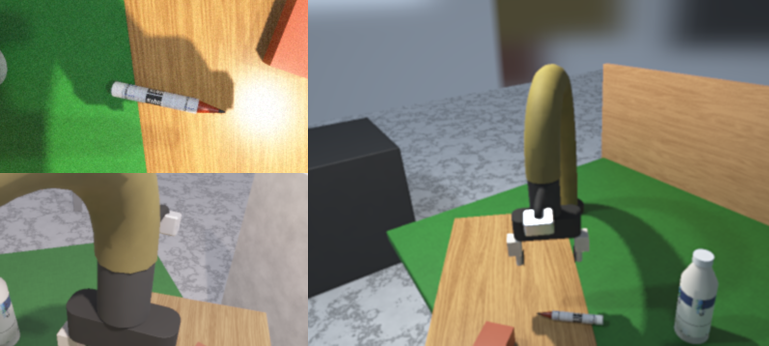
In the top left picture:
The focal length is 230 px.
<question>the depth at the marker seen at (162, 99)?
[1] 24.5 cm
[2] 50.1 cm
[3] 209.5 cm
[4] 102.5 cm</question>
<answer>[1] 24.5 cm</answer>
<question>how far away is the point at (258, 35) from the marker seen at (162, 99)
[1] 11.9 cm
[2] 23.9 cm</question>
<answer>[1] 11.9 cm</answer>
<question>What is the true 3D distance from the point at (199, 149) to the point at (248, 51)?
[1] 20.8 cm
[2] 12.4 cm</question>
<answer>[2] 12.4 cm</answer>
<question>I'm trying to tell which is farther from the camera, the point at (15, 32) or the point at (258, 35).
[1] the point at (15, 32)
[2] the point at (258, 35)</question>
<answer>[1] the point at (15, 32)</answer>
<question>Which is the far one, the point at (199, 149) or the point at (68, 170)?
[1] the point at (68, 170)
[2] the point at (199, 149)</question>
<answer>[1] the point at (68, 170)</answer>
